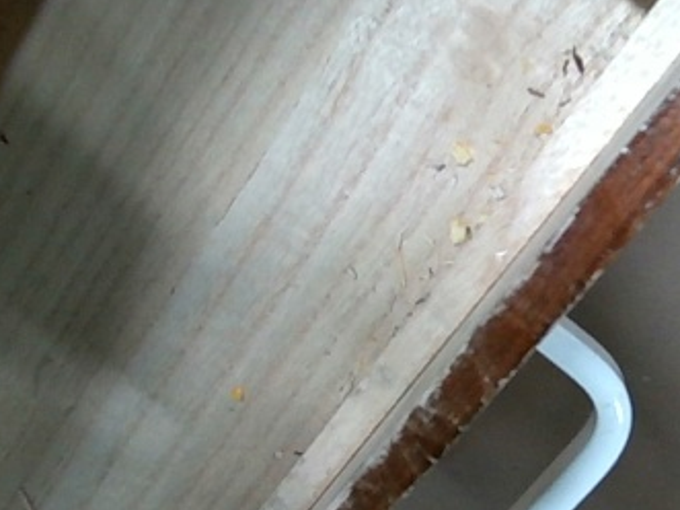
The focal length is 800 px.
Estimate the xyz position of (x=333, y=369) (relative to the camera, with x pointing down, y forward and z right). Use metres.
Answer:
(0.027, 0.190, -0.001)

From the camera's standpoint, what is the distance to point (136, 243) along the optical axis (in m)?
0.19

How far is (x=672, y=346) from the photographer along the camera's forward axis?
297mm

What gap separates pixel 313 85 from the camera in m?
0.18

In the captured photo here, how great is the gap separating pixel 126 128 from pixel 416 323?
0.09 meters

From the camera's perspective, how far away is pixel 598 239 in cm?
12.0

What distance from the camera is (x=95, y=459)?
210 mm

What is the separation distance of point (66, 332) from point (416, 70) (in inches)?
4.24

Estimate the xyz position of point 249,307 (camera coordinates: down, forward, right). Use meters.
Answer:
(0.013, 0.192, -0.021)

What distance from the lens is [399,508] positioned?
1.120 ft

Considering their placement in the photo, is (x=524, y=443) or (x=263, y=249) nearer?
(x=263, y=249)

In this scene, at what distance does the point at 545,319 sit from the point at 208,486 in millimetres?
115

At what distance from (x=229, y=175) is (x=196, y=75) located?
23mm

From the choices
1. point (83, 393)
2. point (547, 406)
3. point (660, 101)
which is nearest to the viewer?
point (660, 101)

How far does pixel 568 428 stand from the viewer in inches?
12.33

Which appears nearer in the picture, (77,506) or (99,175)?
(99,175)

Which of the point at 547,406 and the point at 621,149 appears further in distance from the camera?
the point at 547,406

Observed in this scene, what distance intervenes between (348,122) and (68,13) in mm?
67

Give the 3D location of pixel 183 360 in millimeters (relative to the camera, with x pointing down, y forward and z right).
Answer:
(26, 198, -38)

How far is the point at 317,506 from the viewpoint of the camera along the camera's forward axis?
0.476 feet

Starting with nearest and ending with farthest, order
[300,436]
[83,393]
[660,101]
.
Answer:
1. [660,101]
2. [300,436]
3. [83,393]

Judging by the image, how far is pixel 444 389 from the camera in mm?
130

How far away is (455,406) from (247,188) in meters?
0.08
